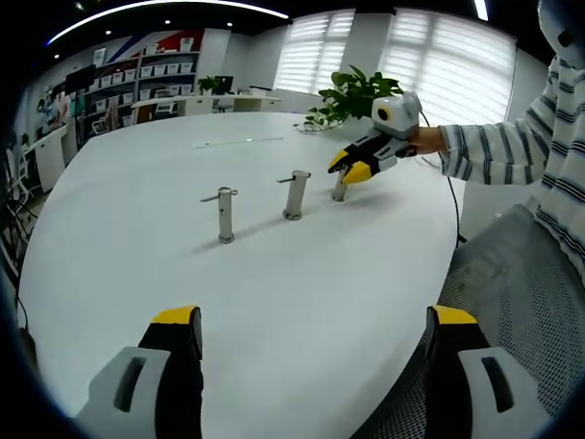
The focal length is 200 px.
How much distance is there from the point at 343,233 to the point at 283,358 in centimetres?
18.4

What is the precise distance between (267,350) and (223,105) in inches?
191.56

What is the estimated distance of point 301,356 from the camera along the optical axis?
13.3 centimetres

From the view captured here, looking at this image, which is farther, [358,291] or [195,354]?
[358,291]

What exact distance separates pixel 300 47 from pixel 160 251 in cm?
419.9

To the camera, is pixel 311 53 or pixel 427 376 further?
pixel 311 53

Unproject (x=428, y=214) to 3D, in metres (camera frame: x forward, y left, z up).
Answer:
(0.376, -0.301, 0.011)

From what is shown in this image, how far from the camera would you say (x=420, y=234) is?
0.993 ft

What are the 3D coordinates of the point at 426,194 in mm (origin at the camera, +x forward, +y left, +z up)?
(481, -377, 72)

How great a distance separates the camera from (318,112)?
79.5 cm

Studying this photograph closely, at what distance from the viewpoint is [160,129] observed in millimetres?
612

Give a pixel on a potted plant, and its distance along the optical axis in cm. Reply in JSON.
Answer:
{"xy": [354, 87], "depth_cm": 73.2}

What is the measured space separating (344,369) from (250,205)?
24.0 cm

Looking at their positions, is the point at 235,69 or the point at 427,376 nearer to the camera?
the point at 427,376

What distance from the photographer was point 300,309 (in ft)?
0.557

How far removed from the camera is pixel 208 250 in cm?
20.8

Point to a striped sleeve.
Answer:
(489, 150)

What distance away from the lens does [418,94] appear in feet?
5.601

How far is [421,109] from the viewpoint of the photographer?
0.239 metres
